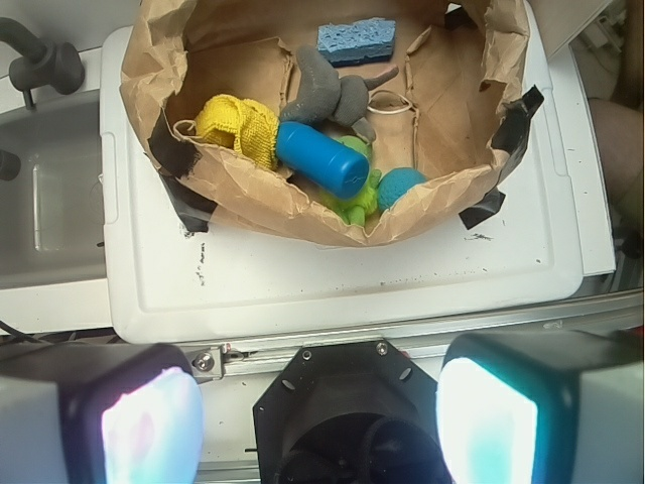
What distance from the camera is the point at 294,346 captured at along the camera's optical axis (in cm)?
27.3

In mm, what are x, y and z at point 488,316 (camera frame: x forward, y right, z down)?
(271, 151, 58)

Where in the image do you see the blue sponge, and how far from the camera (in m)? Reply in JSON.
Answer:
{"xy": [356, 39], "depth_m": 0.267}

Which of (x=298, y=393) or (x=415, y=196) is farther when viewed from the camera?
(x=298, y=393)

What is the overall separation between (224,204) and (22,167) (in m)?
0.309

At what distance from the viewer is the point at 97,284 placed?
0.975 feet

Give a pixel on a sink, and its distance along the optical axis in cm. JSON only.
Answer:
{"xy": [50, 202], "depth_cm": 33.1}

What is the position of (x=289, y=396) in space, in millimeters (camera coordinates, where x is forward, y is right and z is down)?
(253, -13, 115)

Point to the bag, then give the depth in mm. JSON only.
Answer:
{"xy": [302, 216], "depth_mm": 155}

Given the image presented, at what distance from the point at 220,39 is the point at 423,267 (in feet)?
0.873

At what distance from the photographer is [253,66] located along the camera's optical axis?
285mm

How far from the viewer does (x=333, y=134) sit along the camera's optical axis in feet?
0.888

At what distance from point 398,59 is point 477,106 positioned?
0.258 ft

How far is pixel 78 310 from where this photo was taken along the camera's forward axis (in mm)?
295

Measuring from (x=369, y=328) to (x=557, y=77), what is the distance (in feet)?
0.942

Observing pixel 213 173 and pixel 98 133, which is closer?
pixel 213 173

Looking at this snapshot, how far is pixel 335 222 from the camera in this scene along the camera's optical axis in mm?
149

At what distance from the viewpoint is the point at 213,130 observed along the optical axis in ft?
0.711

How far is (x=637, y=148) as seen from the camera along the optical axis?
396 mm

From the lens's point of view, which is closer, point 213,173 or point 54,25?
point 213,173
